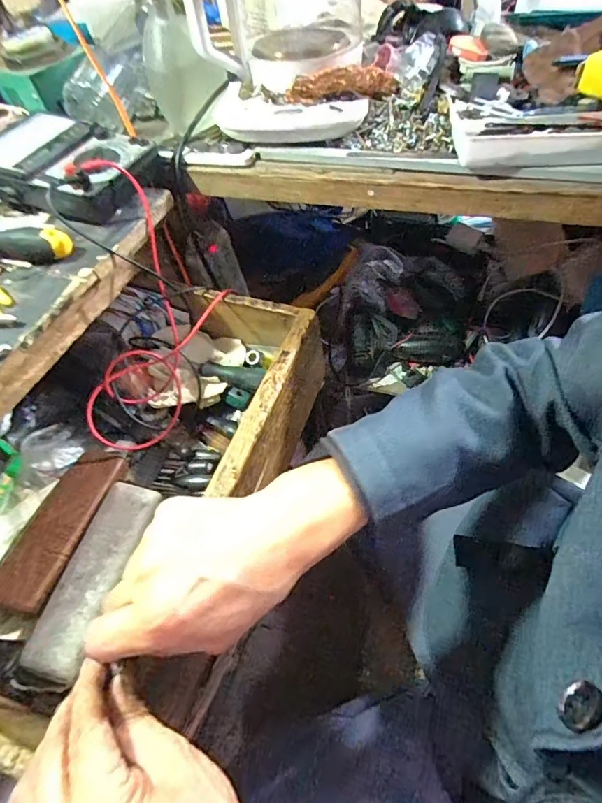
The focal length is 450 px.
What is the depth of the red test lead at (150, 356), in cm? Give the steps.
Edges: (108, 160), (128, 454)
Actual size ≈ 31.1 cm
Size in pixels = √((128 - 108)² + (454 - 160)²) = 295 px
Depth = focal length · actual size / size in pixels = 450 · 31.1 / 295 = 47.4 cm
